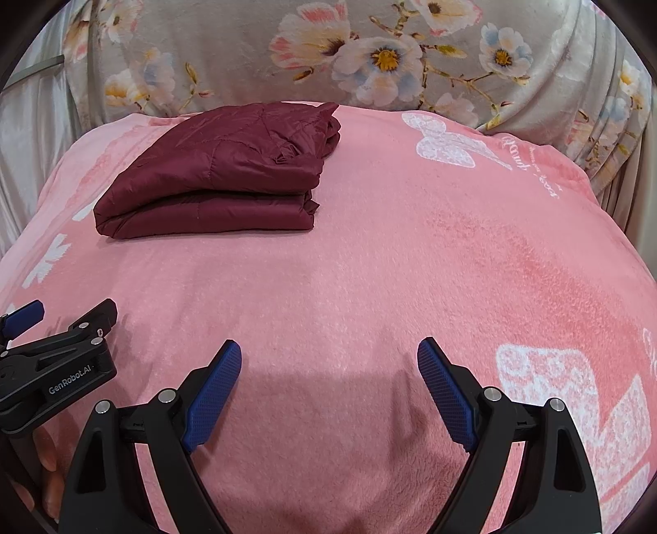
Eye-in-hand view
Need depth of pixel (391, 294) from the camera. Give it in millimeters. 170 mm.
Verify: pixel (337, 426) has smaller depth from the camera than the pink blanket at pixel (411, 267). Yes.
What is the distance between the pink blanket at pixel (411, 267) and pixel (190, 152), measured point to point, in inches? 8.4 in.
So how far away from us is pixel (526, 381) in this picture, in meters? 0.119 m.
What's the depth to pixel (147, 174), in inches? 6.9 in.
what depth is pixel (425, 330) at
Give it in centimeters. 15.0 cm.
